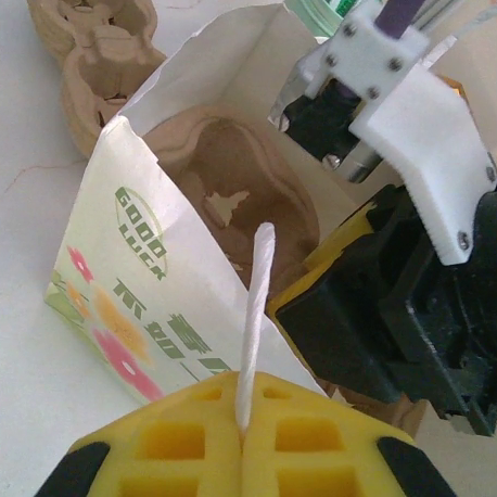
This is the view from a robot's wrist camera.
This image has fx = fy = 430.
Please estimate how far the brown pulp cup carrier at column 113, row 63 lies ahead of the gripper tips along its pointing axis. Use inches. Answer in JSON.
Answer:
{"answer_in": 13.1}
In this picture, the brown pulp cup carrier at column 113, row 63 is left of the gripper or right? Answer in JSON.
Answer:
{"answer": "left"}
in gripper frame, up/down to the brown pulp cup carrier at column 113, row 63 (inches)? Answer in JSON. Positive means up.
Answer:
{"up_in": 1.8}
